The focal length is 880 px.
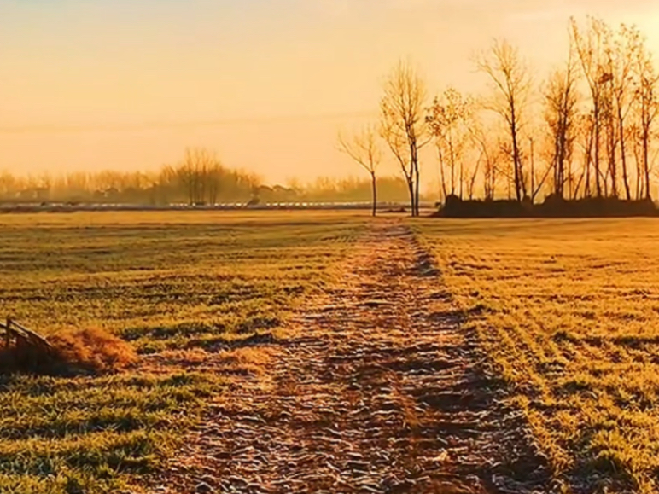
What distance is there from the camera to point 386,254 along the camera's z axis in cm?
2876

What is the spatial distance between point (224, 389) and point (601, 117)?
6673 cm

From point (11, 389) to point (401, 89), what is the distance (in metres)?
70.2

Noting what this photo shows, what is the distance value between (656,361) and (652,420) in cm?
295

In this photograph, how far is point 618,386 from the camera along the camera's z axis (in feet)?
27.7

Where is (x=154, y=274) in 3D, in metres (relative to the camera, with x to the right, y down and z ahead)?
(-4.41, 0.69, 22.15)

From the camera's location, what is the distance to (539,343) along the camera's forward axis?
10.9 meters

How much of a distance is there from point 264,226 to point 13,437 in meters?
46.3

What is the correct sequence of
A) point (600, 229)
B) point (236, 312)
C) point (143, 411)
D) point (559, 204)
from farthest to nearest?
point (559, 204) > point (600, 229) > point (236, 312) > point (143, 411)

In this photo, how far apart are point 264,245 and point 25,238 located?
13666 mm

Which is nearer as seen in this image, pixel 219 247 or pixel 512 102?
pixel 219 247

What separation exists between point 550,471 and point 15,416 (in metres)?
4.61

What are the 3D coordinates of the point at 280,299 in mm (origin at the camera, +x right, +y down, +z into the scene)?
(-895, 966, 16027)

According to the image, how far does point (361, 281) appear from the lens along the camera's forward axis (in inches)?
777

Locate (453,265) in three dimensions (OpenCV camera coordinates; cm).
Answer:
(331, 50, 2328)

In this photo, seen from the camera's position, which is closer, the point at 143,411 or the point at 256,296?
the point at 143,411

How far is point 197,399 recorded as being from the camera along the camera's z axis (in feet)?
27.2

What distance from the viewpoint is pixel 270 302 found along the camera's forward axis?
1560 cm

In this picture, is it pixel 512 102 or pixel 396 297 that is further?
pixel 512 102

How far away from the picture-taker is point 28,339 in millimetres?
9803

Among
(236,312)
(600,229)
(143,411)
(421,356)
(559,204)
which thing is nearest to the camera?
(143,411)

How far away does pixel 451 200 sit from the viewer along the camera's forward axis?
69189mm

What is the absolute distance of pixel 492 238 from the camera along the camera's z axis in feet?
125
